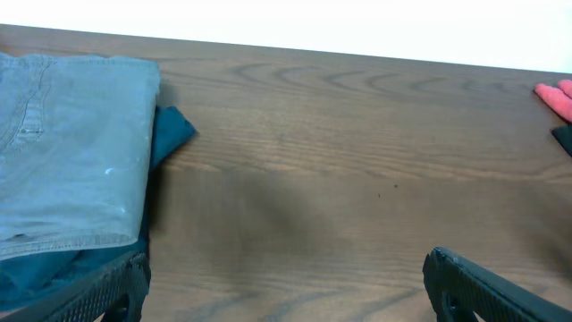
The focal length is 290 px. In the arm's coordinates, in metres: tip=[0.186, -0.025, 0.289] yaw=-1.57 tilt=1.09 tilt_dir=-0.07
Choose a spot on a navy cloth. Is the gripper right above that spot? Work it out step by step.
Navy cloth: at (37, 274)
Spot straight below the gripper: below the picture
Offset right in the picture ≈ -0.225 m
Offset up in the picture ≈ 0.051 m
Picture right, in the arm's axes = (cos(yaw), sin(yaw)) = (cos(-1.57), sin(-1.57)) = (0.001, -1.000)
Picture up, in the arm's axes = (-sin(yaw), cos(yaw)) = (1.000, 0.001)
Move = offset right × picture right + offset up × picture up = -0.225 × (0.001, -1.000) + 0.051 × (1.000, 0.001) = (0.051, 0.225) m
New position = tip + move = (0.186, -0.025) + (0.051, 0.225) = (0.237, 0.200) m
Distance to move = √(0.051² + 0.225²) = 0.231 m
Lined up (within 0.02 m)? 0.231 ≥ 0.02, so no
